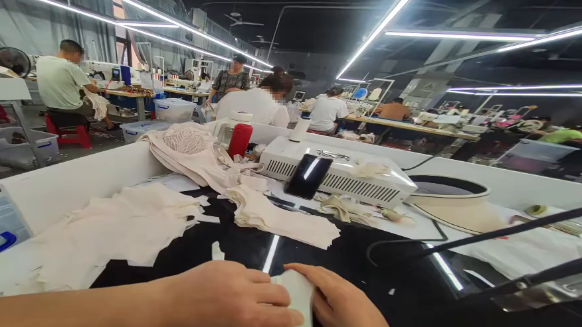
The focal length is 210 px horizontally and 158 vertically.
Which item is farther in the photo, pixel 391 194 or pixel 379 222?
pixel 391 194

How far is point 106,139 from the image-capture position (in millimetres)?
1999

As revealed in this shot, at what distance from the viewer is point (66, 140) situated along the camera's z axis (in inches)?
56.03

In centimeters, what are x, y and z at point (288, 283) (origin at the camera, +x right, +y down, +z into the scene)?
(-0.4, 20.8, 27.6)

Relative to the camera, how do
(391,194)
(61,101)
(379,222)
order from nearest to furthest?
(379,222)
(391,194)
(61,101)

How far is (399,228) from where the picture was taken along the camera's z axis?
24.04 inches

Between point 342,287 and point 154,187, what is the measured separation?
371 millimetres

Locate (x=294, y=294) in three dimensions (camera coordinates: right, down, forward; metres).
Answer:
(0.003, 0.216, 0.263)

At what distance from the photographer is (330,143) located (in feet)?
2.811

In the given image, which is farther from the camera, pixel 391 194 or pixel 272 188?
pixel 391 194

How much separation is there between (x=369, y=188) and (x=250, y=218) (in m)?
0.388

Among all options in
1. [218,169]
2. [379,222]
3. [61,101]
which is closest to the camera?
[218,169]

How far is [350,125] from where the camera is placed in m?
4.019

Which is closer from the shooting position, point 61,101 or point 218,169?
point 218,169

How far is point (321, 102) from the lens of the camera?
3.022 meters

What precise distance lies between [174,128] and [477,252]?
2.533 feet

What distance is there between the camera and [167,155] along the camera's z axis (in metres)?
0.414

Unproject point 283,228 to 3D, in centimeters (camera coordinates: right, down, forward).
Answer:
(-1.7, 17.0, 42.3)

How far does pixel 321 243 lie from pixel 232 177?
0.271 meters

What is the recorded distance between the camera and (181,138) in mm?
433

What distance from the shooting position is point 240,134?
68.9 cm

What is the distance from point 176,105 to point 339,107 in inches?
86.64

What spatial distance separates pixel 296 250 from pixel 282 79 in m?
1.207
